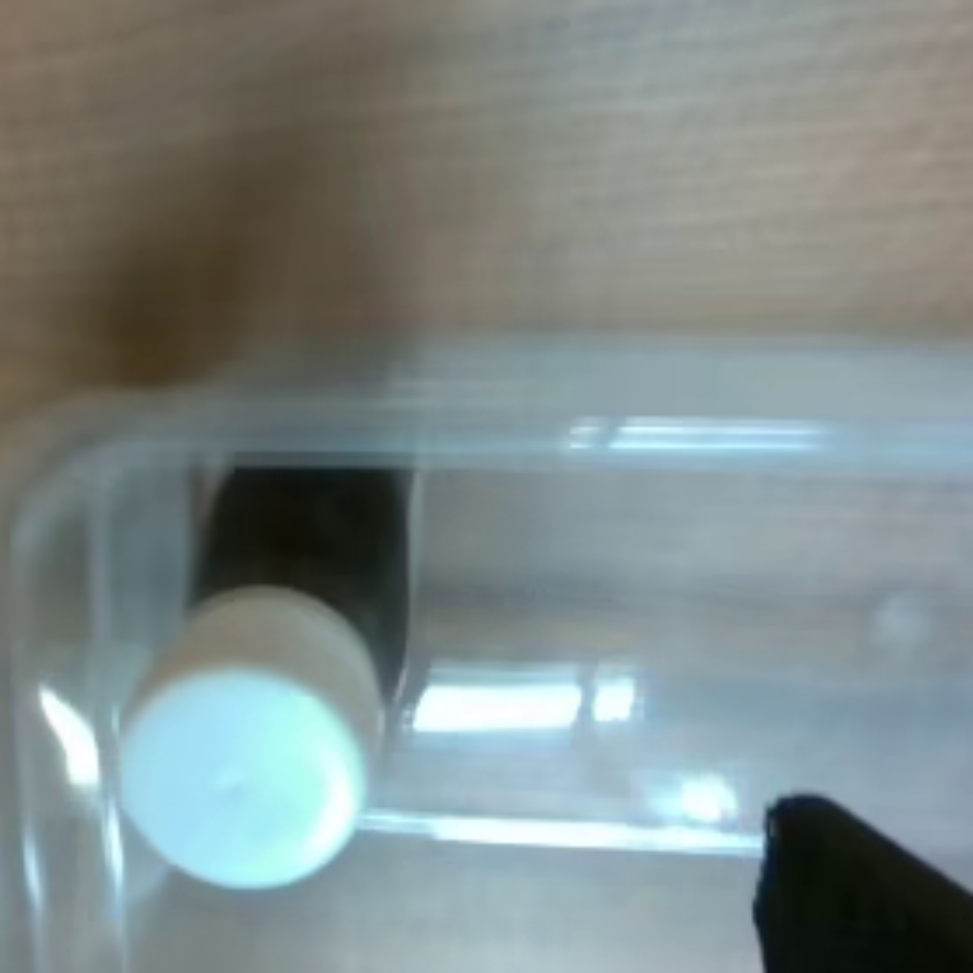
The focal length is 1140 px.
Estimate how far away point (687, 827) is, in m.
0.256
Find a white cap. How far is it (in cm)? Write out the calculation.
Position in the image: (257, 712)
Edges: (213, 883), (286, 591)
Span in pixels = √((286 - 213)² + (883 - 591)²) = 301 px
Physical span ≈ 3.4 cm
Depth = focal length × physical span / span in pixels = 1140 × 3.4 / 301 = 12.9 cm
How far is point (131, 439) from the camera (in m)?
0.239
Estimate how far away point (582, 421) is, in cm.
23.3
